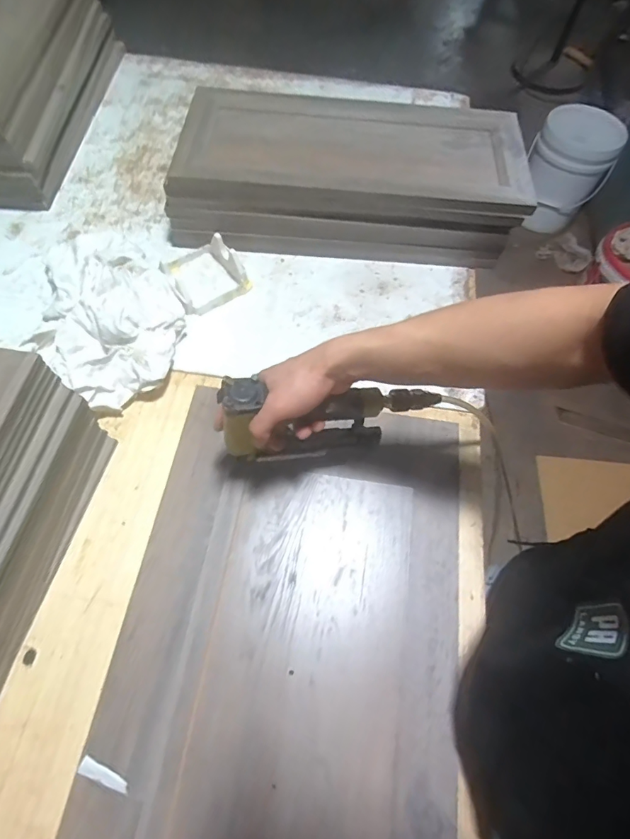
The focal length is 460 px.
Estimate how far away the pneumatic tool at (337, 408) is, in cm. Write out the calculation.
Opposite edges: (219, 388), (439, 404)
True size across the line of sight: about 24.6 cm
Apparent size = sqrt((439 - 219)^2 + (404 - 388)^2) = 221 px
Depth = focal length * true size / apparent size = 460 * 24.6 / 221 = 51.2 cm
